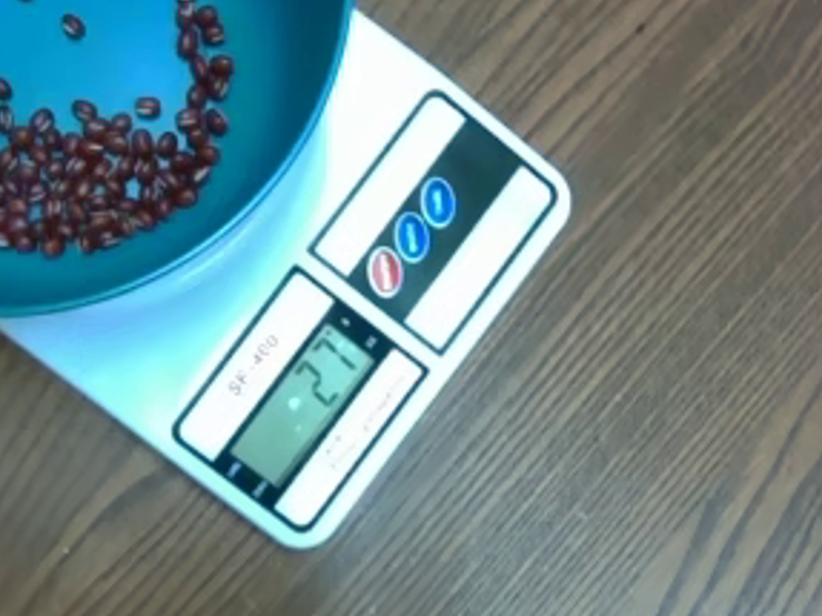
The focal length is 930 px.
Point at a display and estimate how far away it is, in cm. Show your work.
Pixel: (310, 396)
Endpoints: (253, 471), (350, 343)
Span in pixels = sqrt((350 - 253)^2 + (471 - 343)^2) = 161 px
Actual span: about 5.2 cm
Depth = focal length * actual span / span in pixels = 930 * 5.2 / 161 = 30.0 cm
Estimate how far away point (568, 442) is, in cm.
31.8
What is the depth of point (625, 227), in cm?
32.1
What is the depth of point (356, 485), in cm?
30.2
